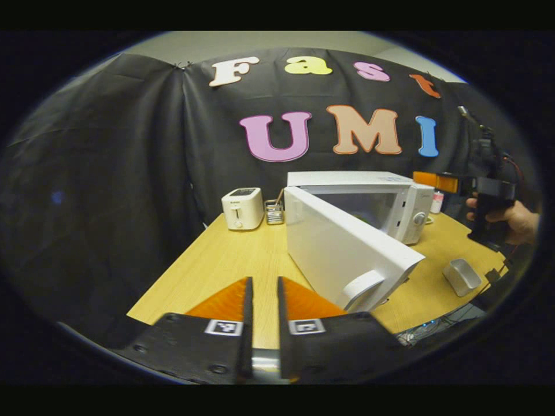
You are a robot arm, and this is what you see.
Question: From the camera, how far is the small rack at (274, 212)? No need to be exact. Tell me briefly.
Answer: 0.77 m, roughly.

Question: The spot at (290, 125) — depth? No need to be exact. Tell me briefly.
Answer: Roughly 0.75 m.

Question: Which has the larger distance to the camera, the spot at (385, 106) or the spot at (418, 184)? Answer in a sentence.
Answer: I think the spot at (385, 106).

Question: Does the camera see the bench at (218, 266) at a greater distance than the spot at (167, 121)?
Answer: no

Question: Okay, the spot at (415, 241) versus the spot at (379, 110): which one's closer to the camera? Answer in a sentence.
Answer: That's the spot at (415, 241).

